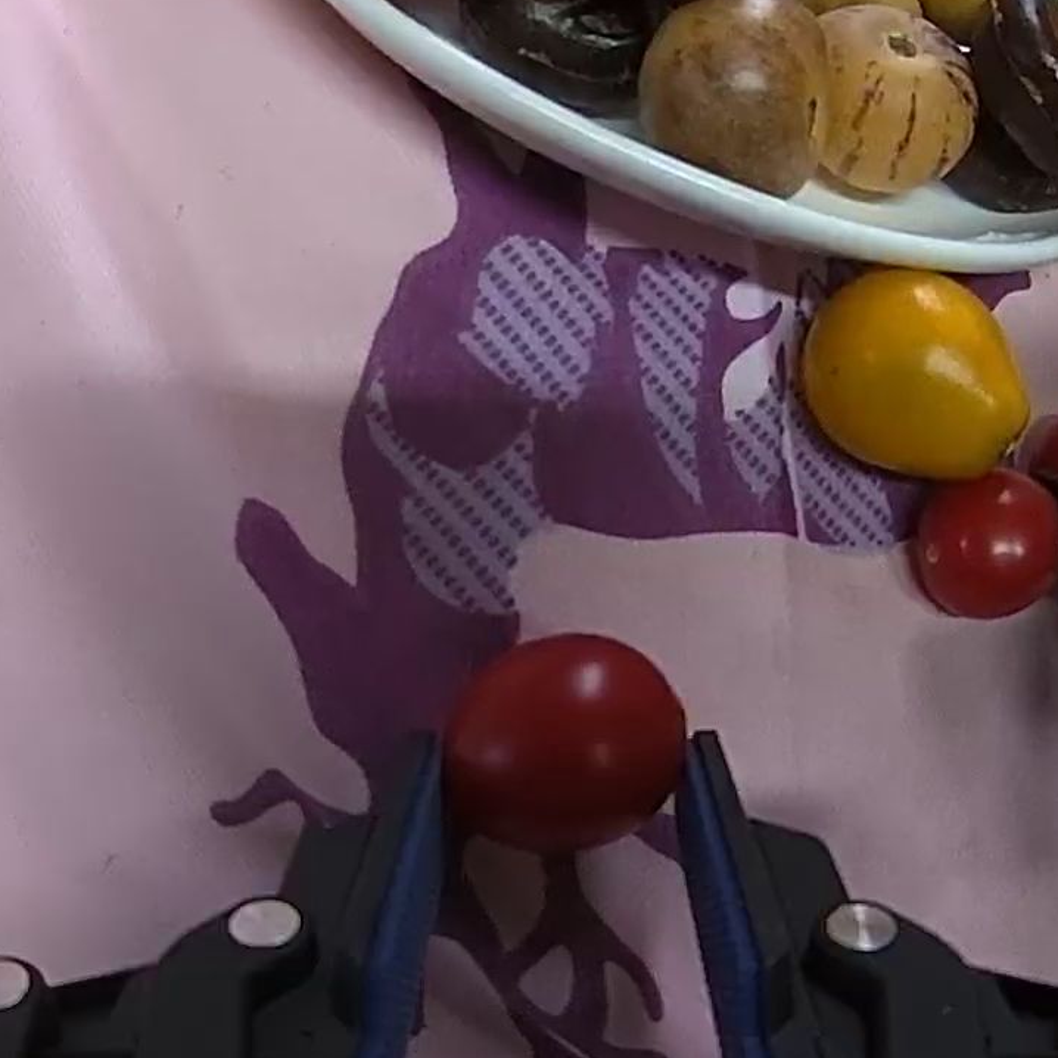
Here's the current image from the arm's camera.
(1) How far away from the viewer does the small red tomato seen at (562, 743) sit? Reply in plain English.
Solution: The small red tomato seen at (562, 743) is at a depth of 11.0 cm.
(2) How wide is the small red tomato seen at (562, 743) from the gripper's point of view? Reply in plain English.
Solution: In reality, the small red tomato seen at (562, 743) is 3.1 cm wide.
